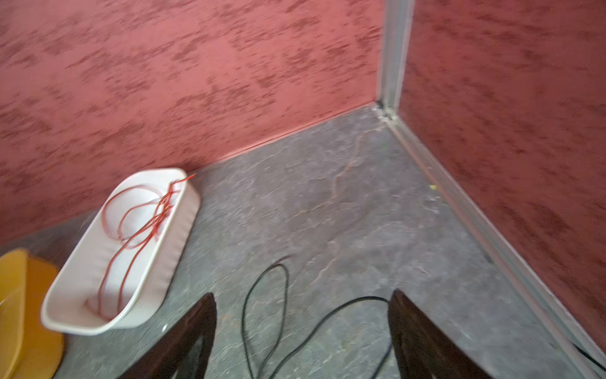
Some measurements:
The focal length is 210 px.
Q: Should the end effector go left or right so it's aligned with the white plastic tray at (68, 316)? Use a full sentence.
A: In the photo, the white plastic tray at (68, 316) is found to the left of the gripper.
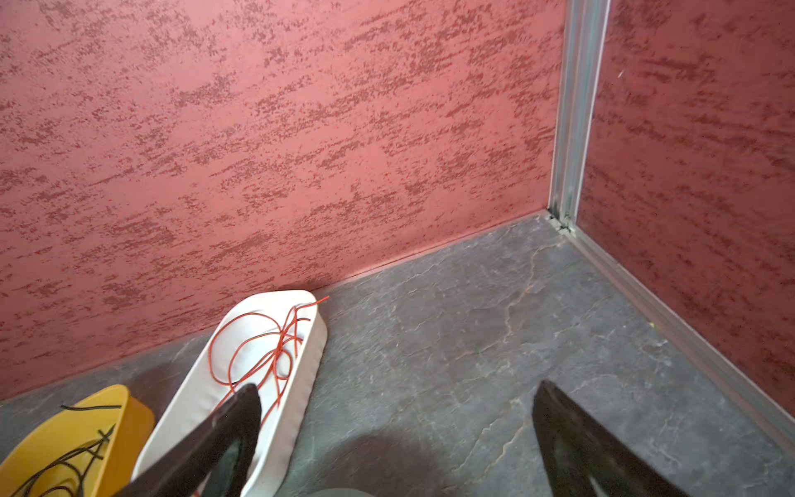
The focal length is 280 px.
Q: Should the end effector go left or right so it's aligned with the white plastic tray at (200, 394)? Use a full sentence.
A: In the photo, the white plastic tray at (200, 394) is found to the left of the gripper.
